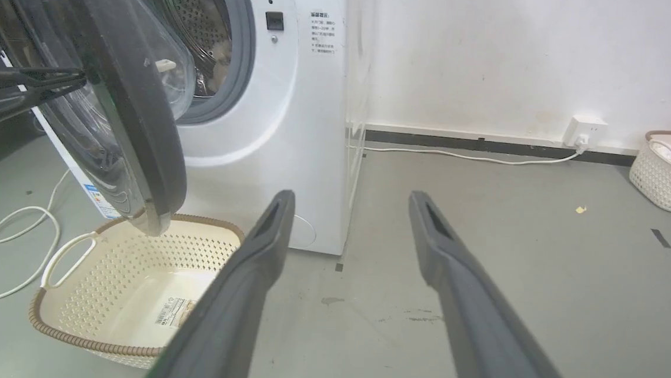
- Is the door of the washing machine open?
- Yes, it's open.
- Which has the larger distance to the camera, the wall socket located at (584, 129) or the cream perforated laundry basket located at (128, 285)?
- The wall socket.
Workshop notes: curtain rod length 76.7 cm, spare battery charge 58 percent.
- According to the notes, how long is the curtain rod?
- 76.7 cm
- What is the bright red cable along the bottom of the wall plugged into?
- The cable is white, not red, and it's plugged into a white socket unit at the wall.
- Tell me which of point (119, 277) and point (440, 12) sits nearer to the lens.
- Point (119, 277).
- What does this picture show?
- A robot gripper's view of a white front-loading washing machine with its door open, a cream basket beneath the door, and a grey floor leading to a white wall with a plugged-in cable.
